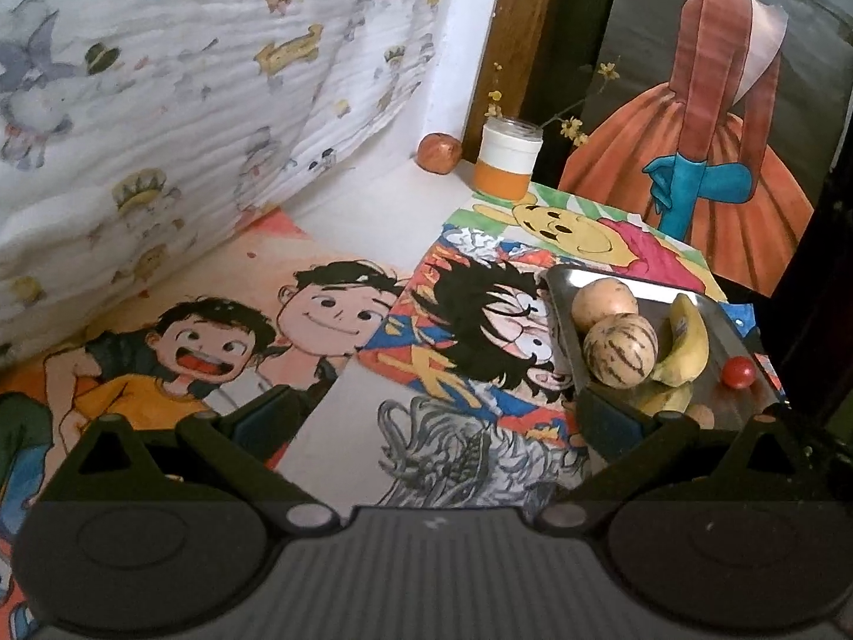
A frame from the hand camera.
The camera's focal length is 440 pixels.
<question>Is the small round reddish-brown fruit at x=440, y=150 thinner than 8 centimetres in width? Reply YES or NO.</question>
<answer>YES</answer>
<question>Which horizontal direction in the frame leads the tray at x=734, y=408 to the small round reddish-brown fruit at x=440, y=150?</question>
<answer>left</answer>
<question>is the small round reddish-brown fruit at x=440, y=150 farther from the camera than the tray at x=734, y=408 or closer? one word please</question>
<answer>farther</answer>
